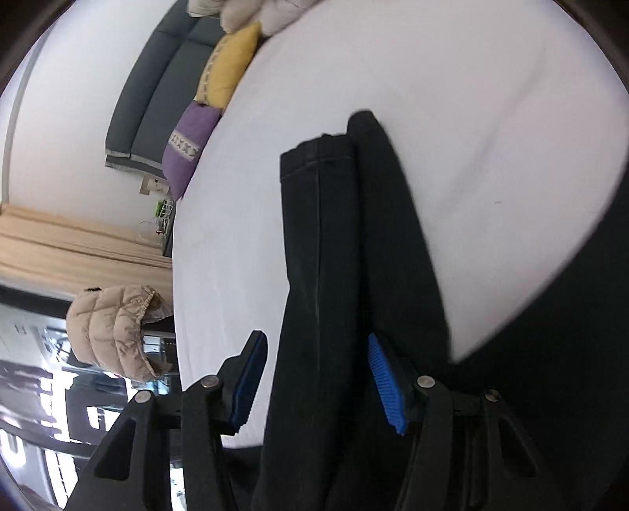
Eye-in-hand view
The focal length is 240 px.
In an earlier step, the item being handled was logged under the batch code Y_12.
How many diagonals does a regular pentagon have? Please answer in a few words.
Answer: Five diagonals
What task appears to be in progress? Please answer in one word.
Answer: Folding
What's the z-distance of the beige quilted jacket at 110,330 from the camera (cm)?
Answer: 92.1 centimeters
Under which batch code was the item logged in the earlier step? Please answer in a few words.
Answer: Batch code Y_12
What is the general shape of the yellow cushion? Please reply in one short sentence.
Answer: The yellow cushion appears roughly rectangular.
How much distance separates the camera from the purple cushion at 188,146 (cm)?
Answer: 80.2 centimeters
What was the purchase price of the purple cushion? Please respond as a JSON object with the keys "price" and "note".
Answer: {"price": null, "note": "The price cannot be determined from the photo."}
